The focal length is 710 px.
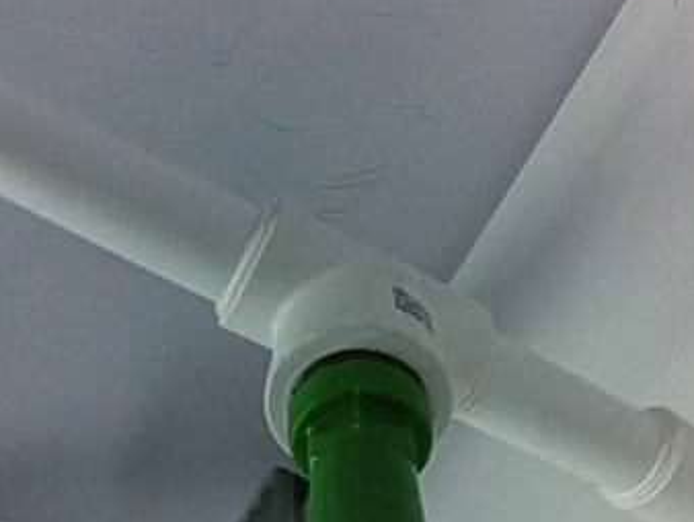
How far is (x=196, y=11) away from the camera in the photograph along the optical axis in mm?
533

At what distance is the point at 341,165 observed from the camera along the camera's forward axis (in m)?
0.570

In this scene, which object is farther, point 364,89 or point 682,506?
point 364,89

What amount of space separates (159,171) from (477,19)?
1.487 feet

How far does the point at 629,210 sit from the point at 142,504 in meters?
0.513

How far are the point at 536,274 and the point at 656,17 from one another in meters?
0.217

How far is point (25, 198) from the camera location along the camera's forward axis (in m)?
0.155

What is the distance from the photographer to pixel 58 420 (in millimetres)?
608

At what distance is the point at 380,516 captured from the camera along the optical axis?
0.099m

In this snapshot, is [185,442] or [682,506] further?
[185,442]

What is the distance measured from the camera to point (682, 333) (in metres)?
0.278

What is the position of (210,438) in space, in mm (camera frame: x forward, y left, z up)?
(621, 125, -160)

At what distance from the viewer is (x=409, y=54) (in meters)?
0.552

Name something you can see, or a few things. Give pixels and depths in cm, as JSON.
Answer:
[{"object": "round tee socket", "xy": [360, 329], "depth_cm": 13.5}]

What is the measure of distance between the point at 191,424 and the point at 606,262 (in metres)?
0.404

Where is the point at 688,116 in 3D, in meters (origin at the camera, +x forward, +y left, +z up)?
(0.359, -0.189, 0.084)

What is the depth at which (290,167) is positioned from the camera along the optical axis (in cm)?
56.8

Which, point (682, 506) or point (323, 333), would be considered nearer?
point (323, 333)
